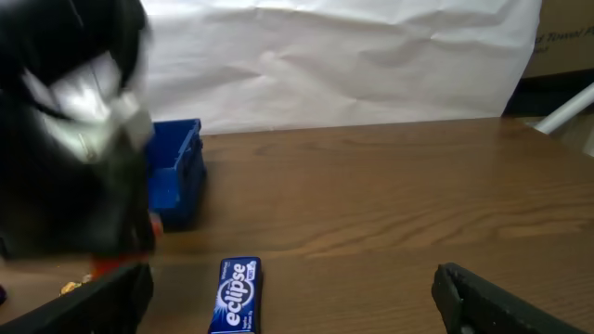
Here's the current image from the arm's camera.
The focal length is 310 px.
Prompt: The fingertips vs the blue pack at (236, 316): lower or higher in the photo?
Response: Higher

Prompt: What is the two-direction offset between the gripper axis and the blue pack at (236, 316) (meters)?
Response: Left 0.050 m / down 0.148 m

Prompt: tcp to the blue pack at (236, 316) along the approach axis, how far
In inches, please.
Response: ~3.4 in

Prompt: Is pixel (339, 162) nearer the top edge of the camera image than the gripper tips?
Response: Yes

